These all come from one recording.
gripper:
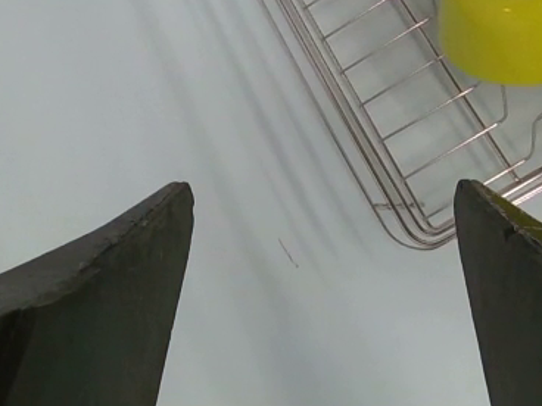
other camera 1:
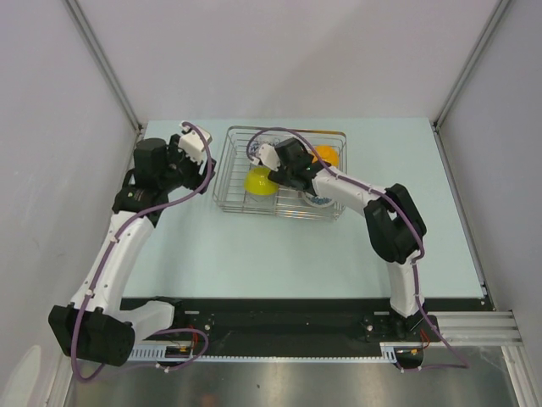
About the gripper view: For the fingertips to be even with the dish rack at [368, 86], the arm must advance 20.8 cm.
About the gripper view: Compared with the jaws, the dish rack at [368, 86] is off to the right.
